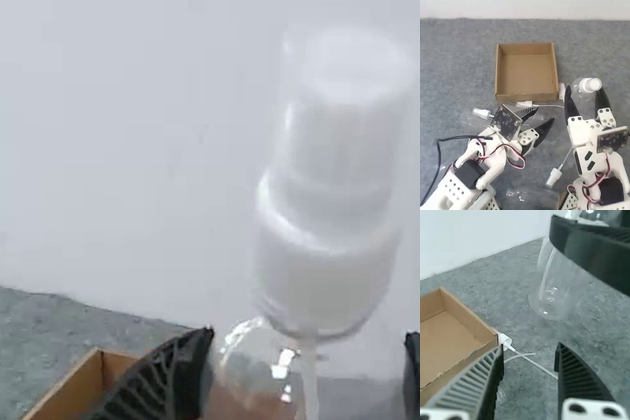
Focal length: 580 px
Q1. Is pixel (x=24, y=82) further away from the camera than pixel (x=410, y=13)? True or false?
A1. true

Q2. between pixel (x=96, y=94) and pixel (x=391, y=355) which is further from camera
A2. pixel (x=96, y=94)

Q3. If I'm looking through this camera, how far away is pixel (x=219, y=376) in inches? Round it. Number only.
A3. 5

